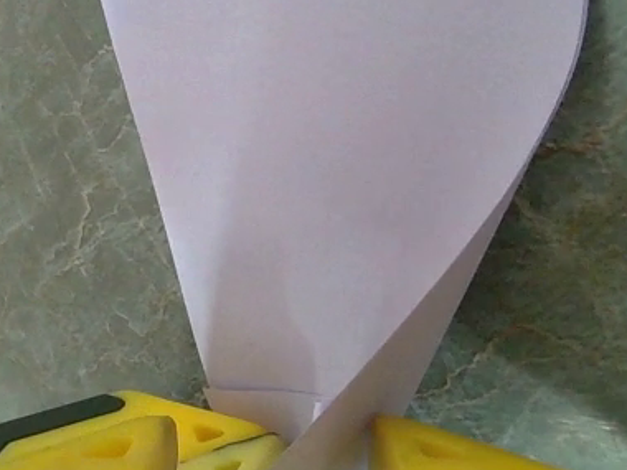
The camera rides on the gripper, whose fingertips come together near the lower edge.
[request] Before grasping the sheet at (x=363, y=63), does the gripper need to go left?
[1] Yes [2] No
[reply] 2
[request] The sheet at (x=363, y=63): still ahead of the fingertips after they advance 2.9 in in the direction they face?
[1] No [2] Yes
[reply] 1
